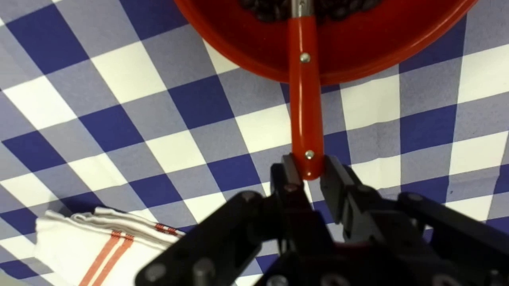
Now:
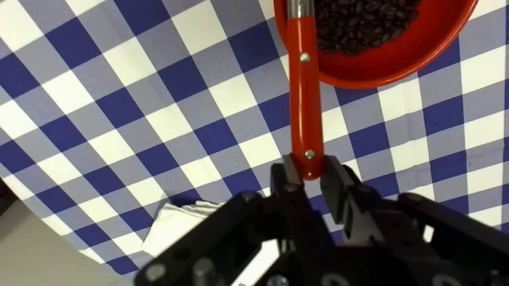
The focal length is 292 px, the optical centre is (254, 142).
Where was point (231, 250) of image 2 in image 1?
on the gripper
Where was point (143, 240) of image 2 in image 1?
[34, 245]
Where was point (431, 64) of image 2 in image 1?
[420, 54]
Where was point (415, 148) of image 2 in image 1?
[384, 169]
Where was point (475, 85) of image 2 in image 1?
[476, 94]
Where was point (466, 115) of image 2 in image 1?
[458, 132]
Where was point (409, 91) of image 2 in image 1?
[385, 92]
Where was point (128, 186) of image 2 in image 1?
[1, 182]
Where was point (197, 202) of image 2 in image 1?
[97, 210]
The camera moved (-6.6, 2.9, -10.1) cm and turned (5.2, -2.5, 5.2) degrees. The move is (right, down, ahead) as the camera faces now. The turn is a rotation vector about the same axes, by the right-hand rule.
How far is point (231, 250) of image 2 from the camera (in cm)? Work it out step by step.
Same point in image 1: it moves with the camera, so can't triangulate
Depth by eye: about 9.9 cm
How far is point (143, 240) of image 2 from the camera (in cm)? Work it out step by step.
Same point in image 1: (34, 245)
Lens distortion: small
With the camera's turn undone = (34, 245) rotated by (-5.2, 2.5, -5.2) degrees = (57, 292)
Parallax in x = 57 - 143 = -86 px
Pixels from centre = 57 - 254 = -197 px
Depth = (focal length * move right - pixels from centre * move ahead) / parallax = (292 * (-6.6) - (-197) * (-10.1)) / (-86) = (-1927.2 - 1989.7) / (-86) = -3916.9 / (-86) = 45.5 cm
